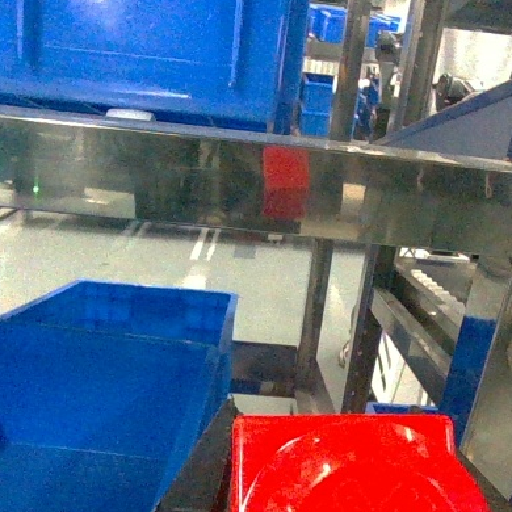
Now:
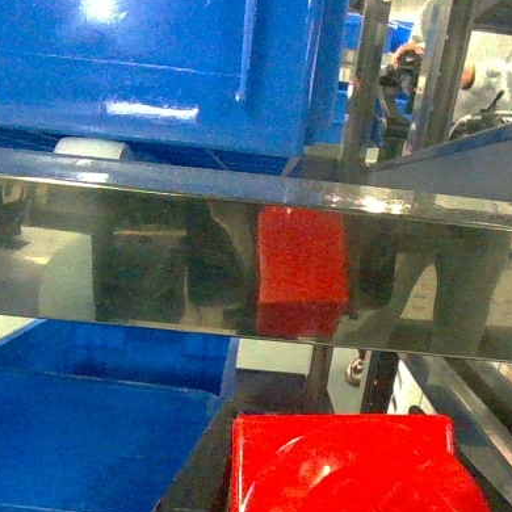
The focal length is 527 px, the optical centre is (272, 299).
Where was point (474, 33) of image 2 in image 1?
[445, 31]
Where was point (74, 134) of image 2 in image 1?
[119, 105]
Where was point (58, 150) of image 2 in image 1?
[109, 116]
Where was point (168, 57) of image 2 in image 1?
[184, 52]
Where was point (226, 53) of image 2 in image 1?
[223, 50]
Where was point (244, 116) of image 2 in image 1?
[235, 93]
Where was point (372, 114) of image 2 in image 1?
[355, 105]
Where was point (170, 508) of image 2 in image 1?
on the gripper
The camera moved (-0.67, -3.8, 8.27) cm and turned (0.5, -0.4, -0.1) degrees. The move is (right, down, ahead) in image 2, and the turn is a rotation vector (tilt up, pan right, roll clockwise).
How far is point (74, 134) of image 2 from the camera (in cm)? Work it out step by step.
Match in image 1: (119, 105)
Lens distortion: small
Corrected for the turn = (119, 105) rotated by (-0.5, 0.4, 0.1) degrees = (124, 110)
Parallax in x = 124 - 74 = 50 px
Pixels from centre = 124 - 272 = -148 px
Depth = (focal length · move right - pixels from centre · move ahead) / parallax = (527 · (-0.67) - (-148) · 8.27) / 50 = (-353.09 - (-1223.96)) / 50 = 870.87 / 50 = 17.4 cm
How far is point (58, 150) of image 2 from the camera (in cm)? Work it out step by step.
Match in image 1: (109, 116)
Lens distortion: small
Corrected for the turn = (109, 116) rotated by (-0.5, 0.4, 0.1) degrees = (114, 121)
Parallax in x = 114 - 58 = 56 px
Pixels from centre = 114 - 272 = -158 px
Depth = (focal length · move right - pixels from centre · move ahead) / parallax = (527 · (-0.67) - (-158) · 8.27) / 56 = (-353.09 - (-1306.66)) / 56 = 953.57 / 56 = 17.0 cm
